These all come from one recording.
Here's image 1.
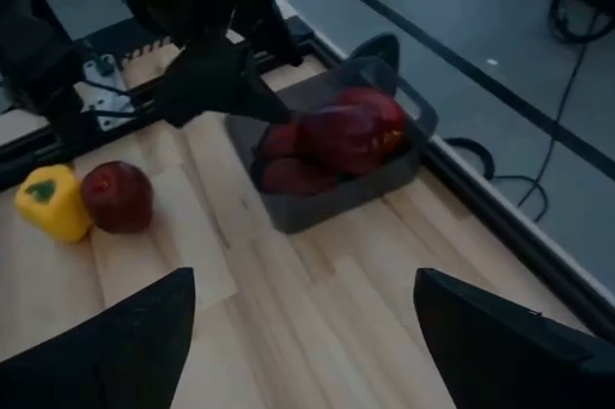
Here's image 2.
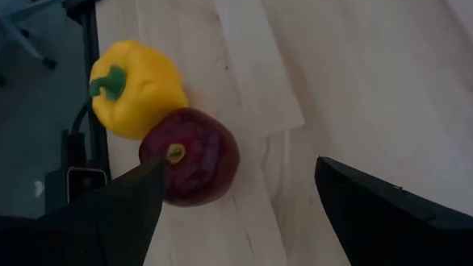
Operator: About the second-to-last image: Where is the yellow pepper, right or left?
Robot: left
